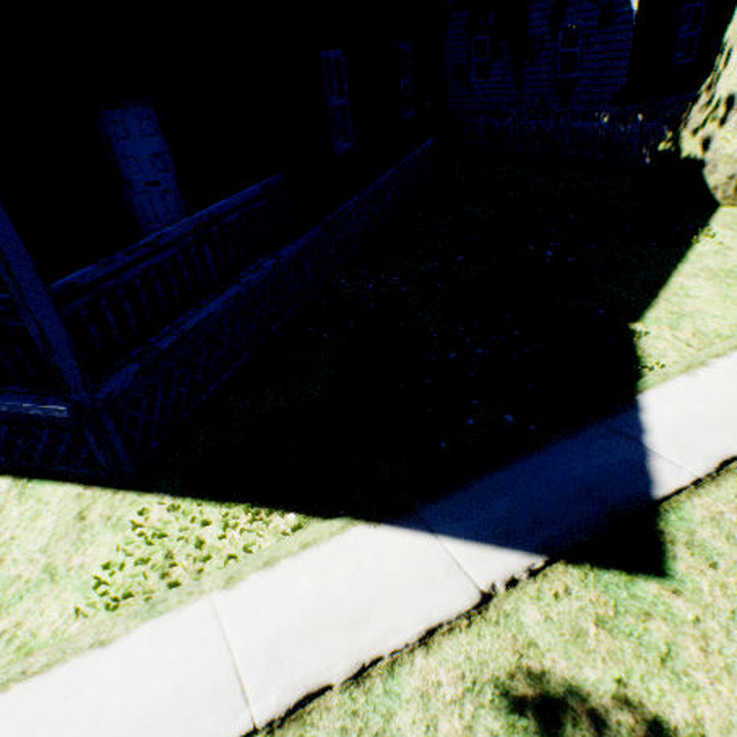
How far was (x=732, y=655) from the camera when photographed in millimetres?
3002

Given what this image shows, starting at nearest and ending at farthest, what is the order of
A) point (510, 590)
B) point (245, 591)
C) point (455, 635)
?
point (455, 635)
point (510, 590)
point (245, 591)

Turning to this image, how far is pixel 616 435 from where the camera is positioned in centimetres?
499

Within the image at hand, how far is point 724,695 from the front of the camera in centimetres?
280

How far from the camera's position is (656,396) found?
5465 millimetres

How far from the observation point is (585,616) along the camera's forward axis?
335 cm

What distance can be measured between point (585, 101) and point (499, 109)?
478cm

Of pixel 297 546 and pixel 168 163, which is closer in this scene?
pixel 297 546

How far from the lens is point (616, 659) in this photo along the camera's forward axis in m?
3.06

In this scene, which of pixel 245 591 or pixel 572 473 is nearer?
pixel 245 591

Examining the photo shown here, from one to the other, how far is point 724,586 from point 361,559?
260 centimetres

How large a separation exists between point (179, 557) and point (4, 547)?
6.05ft

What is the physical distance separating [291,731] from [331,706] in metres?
0.27

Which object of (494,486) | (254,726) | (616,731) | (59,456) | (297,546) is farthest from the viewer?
(59,456)

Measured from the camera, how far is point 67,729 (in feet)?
10.2

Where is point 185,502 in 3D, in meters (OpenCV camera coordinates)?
(-1.81, 1.36, 5.06)

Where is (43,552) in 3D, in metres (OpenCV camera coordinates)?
(-3.02, 1.73, 4.68)

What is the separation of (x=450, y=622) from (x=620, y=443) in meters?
2.55

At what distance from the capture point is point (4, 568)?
15.0ft

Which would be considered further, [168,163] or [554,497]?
[168,163]

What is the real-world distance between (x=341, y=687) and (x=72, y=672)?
6.39 ft

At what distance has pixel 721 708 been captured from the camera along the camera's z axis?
2743mm

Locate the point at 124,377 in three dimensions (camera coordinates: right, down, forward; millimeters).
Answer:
(-2432, 122, 5226)
